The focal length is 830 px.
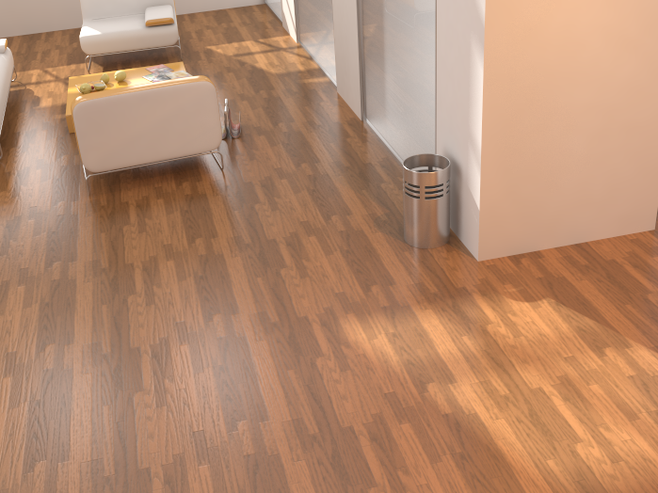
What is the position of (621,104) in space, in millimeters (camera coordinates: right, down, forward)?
(1429, -695, 4140)

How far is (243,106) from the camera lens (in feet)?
21.7

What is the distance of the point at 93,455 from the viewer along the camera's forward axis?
3.27 m

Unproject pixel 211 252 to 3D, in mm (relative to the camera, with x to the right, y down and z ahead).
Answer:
(-653, 34, 4606)

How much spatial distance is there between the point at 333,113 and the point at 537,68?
2617 millimetres

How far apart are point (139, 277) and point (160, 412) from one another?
1129mm

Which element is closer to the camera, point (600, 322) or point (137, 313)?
point (600, 322)

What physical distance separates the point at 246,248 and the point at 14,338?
51.6 inches

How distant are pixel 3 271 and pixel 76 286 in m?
0.51

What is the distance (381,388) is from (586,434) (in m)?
0.81

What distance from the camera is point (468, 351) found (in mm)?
3728

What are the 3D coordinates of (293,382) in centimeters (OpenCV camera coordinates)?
(-15, 58, 360)

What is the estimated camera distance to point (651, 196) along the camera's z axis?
175 inches

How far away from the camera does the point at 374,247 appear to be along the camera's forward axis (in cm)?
456

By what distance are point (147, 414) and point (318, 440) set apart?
0.74 metres

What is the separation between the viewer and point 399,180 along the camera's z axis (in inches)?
208

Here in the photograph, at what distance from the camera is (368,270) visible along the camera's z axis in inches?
172

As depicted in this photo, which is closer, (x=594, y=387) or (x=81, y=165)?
(x=594, y=387)

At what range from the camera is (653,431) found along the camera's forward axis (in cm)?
325

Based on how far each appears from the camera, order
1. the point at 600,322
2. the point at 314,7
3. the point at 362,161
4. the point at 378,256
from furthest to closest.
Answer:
the point at 314,7
the point at 362,161
the point at 378,256
the point at 600,322

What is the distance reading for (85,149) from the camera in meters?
5.13

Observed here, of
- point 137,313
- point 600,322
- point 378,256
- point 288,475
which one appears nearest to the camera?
point 288,475

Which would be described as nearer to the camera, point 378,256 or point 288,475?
point 288,475
